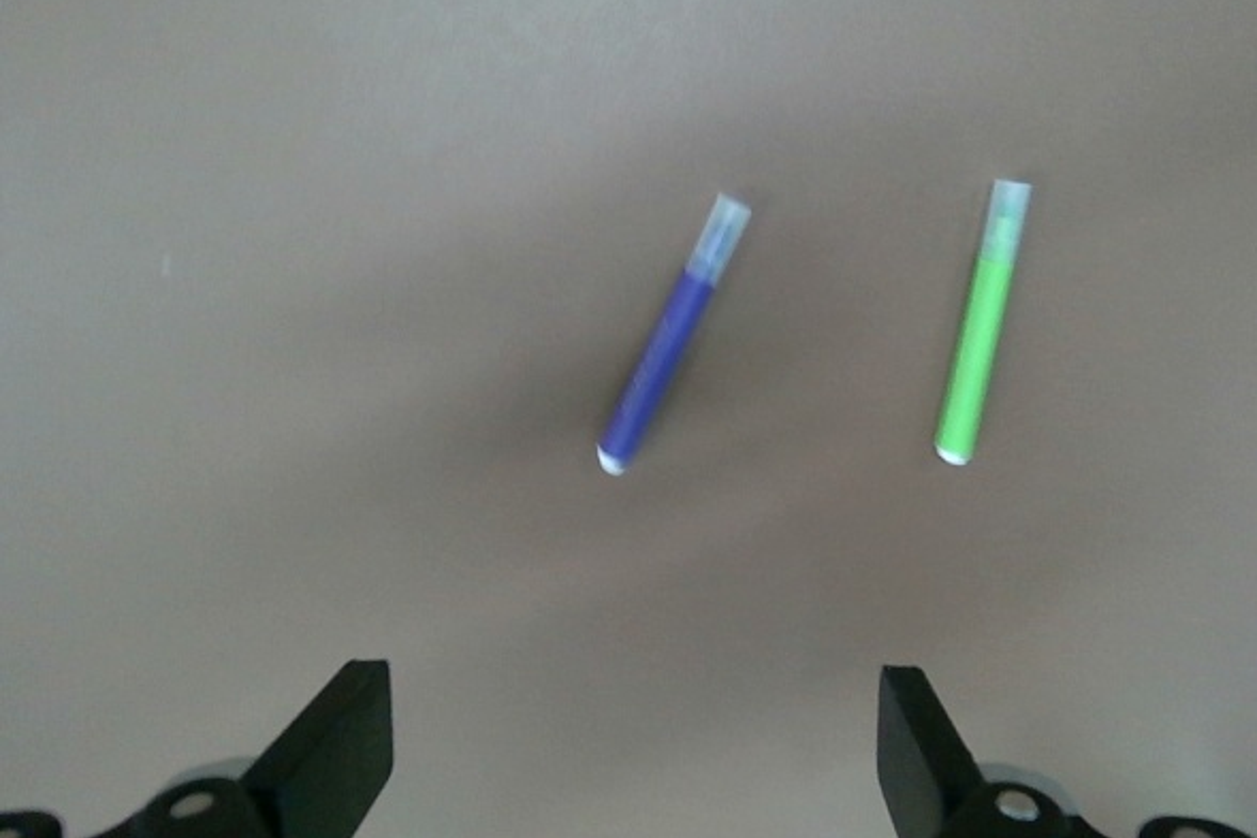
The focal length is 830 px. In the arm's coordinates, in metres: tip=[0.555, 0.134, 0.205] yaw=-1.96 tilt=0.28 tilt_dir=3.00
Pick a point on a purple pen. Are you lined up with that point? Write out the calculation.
Purple pen: pixel (675, 337)
Where the gripper would land: (630, 343)
Gap right in the picture ≈ 0.019 m
Gap up in the picture ≈ 0.003 m
Picture right, in the arm's axes = (cos(yaw), sin(yaw)) = (cos(-1.96), sin(-1.96)) = (-0.379, -0.925)
Picture up, in the arm's axes = (-sin(yaw), cos(yaw)) = (0.925, -0.379)
Move = gap right × picture right + gap up × picture up = 0.019 × (-0.379, -0.925) + 0.003 × (0.925, -0.379) = (-0.004, -0.019) m
Target = tip + move = (0.555, 0.134) + (-0.004, -0.019) = (0.551, 0.115) m
Distance to move = √((-0.004)² + (-0.019)²) = 0.019 m
Lined up (within 0.02 m)? 0.019 < 0.02, so yes
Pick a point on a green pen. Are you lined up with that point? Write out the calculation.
Green pen: pixel (982, 320)
Where the gripper would land: (630, 343)
Gap right in the picture ≈ 0.155 m
Gap up in the picture ≈ 0.006 m
Picture right, in the arm's axes = (cos(yaw), sin(yaw)) = (cos(-1.96), sin(-1.96)) = (-0.379, -0.925)
Picture up, in the arm's axes = (-sin(yaw), cos(yaw)) = (0.925, -0.379)
Move = gap right × picture right + gap up × picture up = 0.155 × (-0.379, -0.925) + 0.006 × (0.925, -0.379) = (-0.053, -0.146) m
Target = tip + move = (0.555, 0.134) + (-0.053, -0.146) = (0.502, -0.012) m
Distance to move = √((-0.053)² + (-0.146)²) = 0.155 m
Lined up (within 0.02 m)? 0.155 ≥ 0.02, so no
